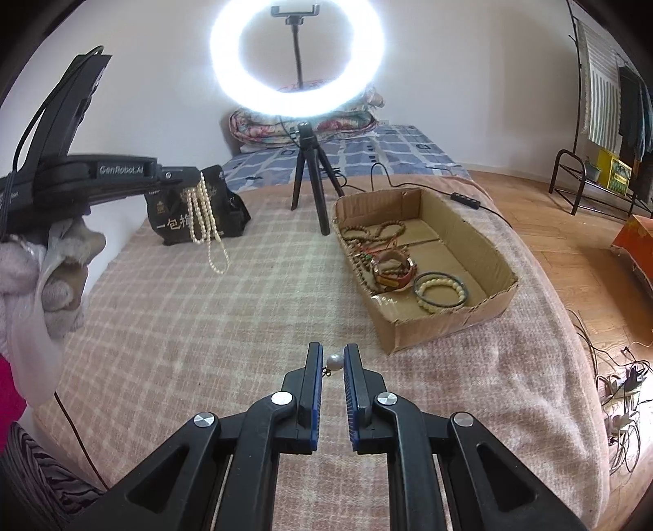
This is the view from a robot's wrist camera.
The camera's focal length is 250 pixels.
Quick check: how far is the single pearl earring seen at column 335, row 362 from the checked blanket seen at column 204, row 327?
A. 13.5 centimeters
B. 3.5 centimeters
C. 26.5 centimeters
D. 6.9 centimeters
C
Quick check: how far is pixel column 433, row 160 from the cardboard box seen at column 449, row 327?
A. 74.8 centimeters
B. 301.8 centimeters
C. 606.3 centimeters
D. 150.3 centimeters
A
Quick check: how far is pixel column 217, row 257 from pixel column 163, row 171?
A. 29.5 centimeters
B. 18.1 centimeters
A
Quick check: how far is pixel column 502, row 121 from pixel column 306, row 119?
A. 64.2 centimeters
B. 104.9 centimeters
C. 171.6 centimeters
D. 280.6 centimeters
C
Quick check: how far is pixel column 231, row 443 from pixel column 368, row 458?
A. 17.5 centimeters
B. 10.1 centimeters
A
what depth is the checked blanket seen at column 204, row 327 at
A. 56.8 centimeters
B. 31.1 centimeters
B
